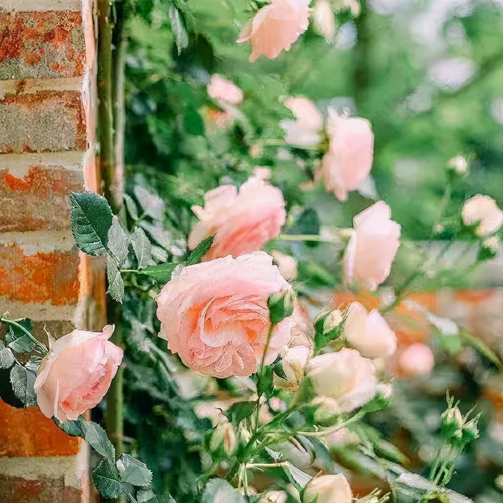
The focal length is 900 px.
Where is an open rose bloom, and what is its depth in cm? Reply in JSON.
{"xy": [224, 314], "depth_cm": 68.4}
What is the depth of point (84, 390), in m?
0.711
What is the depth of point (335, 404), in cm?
67.5
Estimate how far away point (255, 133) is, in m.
1.112
